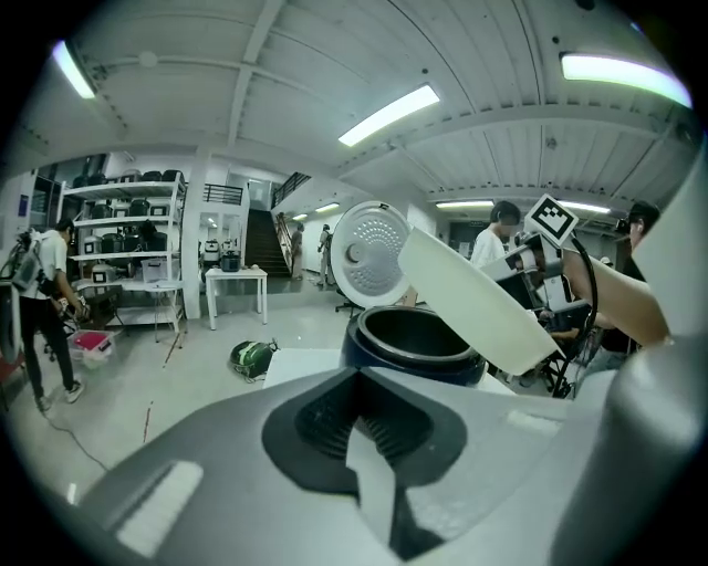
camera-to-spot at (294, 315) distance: 2.76m.
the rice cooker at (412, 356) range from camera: 0.21m.
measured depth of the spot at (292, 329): 2.26m.
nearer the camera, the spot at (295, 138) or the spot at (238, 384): The spot at (238, 384).
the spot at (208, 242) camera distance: 5.35m.
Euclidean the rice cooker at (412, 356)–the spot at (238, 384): 1.57m.
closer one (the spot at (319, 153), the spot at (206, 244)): The spot at (319, 153).
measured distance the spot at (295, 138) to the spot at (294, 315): 2.92m.
